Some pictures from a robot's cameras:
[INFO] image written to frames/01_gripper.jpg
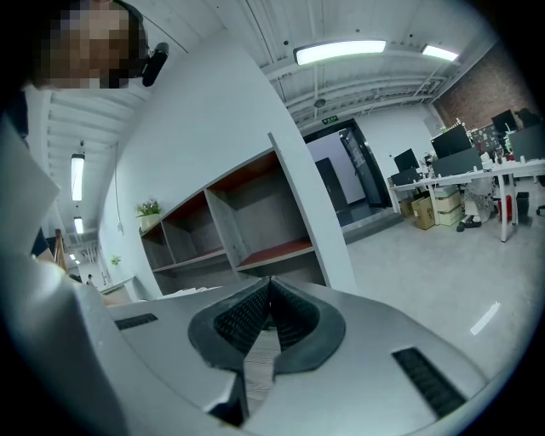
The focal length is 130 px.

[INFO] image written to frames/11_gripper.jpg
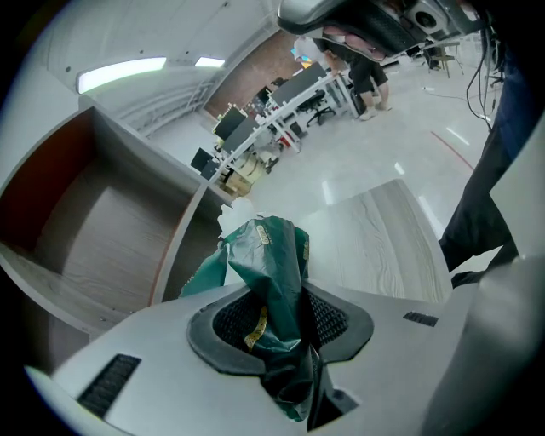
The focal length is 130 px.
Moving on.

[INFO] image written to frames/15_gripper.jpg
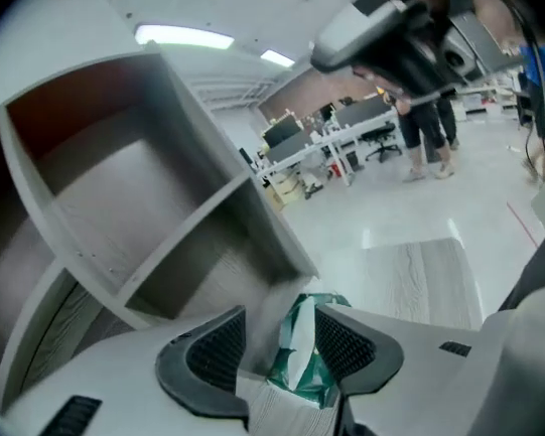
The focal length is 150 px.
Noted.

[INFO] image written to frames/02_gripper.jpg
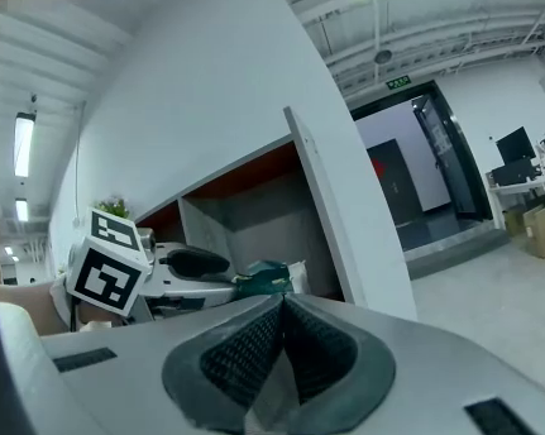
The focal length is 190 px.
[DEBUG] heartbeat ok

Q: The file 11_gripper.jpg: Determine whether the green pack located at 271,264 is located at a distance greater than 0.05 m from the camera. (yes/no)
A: Yes.
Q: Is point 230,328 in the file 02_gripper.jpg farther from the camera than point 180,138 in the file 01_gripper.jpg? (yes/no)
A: No.
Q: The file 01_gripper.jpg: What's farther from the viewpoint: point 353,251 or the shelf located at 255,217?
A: point 353,251
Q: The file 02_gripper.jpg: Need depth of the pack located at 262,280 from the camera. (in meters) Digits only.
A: 0.307
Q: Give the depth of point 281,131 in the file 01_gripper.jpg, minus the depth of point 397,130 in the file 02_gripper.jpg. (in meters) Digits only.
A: -2.522
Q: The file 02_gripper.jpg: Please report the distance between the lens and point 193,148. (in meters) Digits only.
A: 0.517
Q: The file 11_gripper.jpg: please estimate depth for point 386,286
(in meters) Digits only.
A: 0.173
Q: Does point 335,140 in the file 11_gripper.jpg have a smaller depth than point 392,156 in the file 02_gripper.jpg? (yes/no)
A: Yes.
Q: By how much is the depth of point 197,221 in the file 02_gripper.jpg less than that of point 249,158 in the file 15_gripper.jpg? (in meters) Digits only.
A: 2.441
